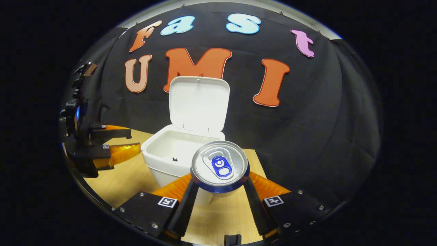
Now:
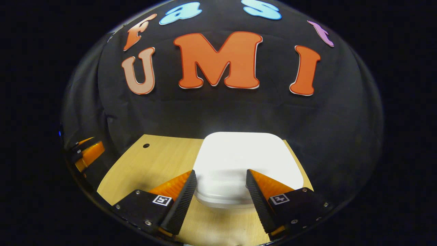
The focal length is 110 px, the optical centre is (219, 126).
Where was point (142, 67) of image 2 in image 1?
[140, 69]
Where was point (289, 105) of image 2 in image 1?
[253, 114]
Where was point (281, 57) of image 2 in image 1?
[248, 71]
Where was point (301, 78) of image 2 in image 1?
[265, 90]
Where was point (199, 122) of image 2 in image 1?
hidden
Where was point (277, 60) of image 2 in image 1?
[243, 74]
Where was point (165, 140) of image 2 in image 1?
[145, 135]
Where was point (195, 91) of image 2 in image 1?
hidden
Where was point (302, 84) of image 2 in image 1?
[266, 96]
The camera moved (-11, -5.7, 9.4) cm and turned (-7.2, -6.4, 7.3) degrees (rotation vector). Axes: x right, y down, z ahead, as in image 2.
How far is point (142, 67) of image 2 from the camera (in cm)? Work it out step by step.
Match in image 1: (140, 69)
Lens distortion: too large to triangulate
Estimated depth ≈ 36.8 cm
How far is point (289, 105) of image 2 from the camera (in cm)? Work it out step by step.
Match in image 1: (253, 114)
Lens distortion: too large to triangulate
Estimated depth ≈ 45.9 cm
